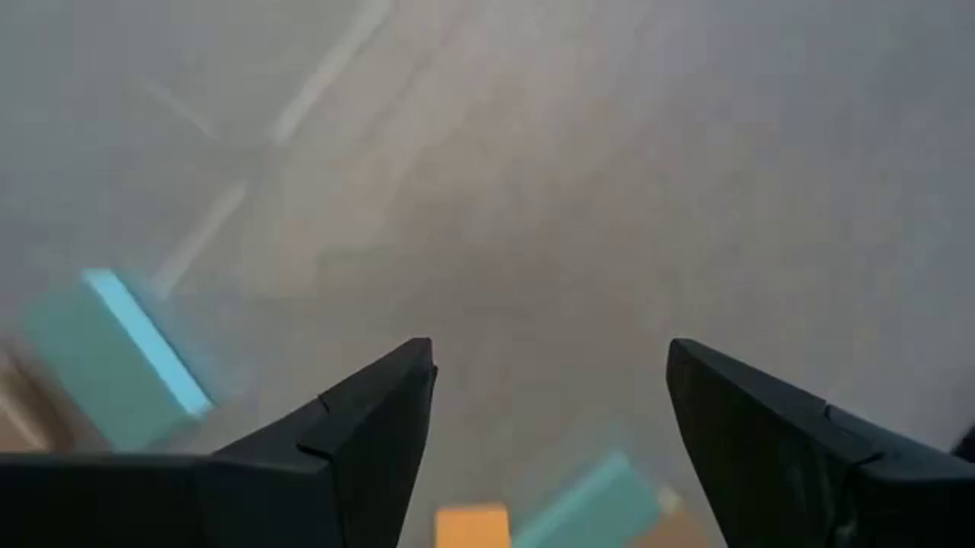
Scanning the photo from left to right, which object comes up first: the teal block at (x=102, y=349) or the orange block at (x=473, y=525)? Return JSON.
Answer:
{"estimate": "the teal block"}
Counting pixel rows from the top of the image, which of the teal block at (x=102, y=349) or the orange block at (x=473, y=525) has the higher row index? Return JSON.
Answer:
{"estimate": "the orange block"}
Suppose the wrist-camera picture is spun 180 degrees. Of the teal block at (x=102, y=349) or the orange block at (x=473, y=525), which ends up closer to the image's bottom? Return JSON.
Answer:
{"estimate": "the teal block"}
